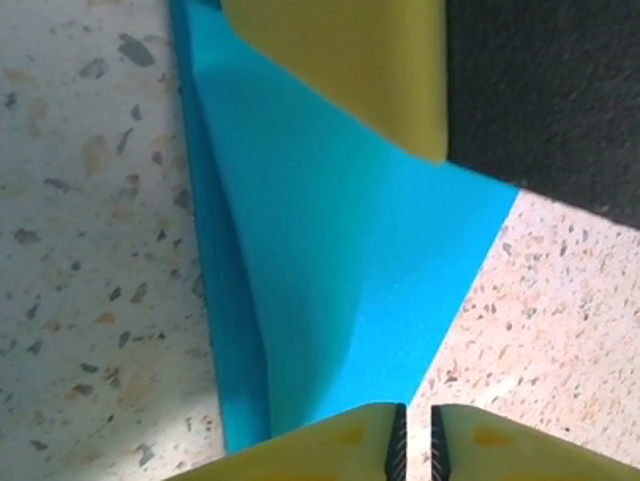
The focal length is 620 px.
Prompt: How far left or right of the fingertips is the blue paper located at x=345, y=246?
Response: Close to 0.014 m left.

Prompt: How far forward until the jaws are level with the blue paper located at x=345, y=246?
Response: 0.029 m ahead.

